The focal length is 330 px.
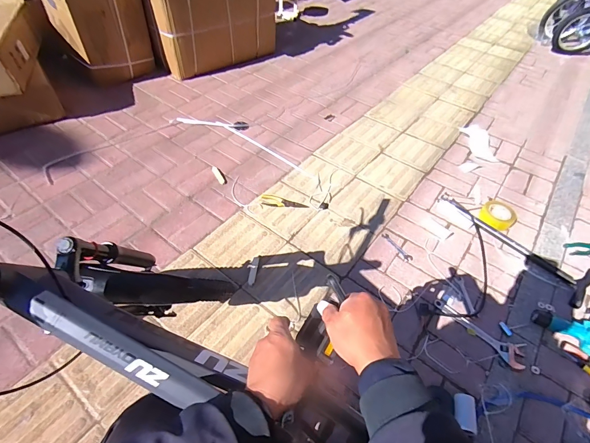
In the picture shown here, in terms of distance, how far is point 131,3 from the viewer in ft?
5.077

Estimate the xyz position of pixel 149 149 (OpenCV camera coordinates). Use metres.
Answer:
(-0.661, -0.329, 1.481)

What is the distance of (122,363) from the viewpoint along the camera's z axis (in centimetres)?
39.9

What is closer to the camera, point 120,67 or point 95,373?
point 95,373

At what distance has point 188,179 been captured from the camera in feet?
4.543

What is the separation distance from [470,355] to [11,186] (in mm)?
1755

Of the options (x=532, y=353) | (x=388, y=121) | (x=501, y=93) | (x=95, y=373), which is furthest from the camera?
(x=501, y=93)

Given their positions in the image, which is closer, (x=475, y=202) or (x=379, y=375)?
(x=379, y=375)

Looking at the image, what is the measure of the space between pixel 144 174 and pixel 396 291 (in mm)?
1104

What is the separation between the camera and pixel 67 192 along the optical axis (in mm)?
1287

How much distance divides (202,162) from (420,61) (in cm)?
167.9

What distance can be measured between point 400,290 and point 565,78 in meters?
2.109

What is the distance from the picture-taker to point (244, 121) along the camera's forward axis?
1.655 meters

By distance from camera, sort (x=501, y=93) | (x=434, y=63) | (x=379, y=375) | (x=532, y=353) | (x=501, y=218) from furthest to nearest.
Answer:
(x=434, y=63), (x=501, y=93), (x=501, y=218), (x=532, y=353), (x=379, y=375)

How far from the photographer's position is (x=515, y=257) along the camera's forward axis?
1204mm

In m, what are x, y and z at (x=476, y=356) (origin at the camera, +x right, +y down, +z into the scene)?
(0.538, 0.401, 0.966)

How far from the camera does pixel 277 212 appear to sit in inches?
50.75

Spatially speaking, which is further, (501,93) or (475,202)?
(501,93)

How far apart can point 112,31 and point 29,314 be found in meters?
1.677

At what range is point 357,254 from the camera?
1185 mm

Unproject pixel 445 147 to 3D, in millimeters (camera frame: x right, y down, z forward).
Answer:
(756, -370, 1629)

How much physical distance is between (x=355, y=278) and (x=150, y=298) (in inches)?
27.57

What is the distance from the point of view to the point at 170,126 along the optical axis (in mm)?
1590
